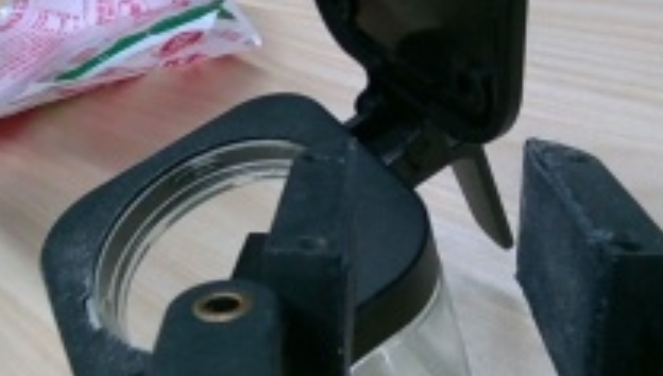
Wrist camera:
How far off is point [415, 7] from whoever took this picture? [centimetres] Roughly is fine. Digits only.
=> 13
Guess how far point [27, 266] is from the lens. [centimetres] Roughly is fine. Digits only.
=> 29
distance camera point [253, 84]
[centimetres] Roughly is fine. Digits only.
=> 33
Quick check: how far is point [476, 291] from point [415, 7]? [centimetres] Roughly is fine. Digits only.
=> 11
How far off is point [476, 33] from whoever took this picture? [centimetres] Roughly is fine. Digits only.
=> 12
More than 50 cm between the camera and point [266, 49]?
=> no
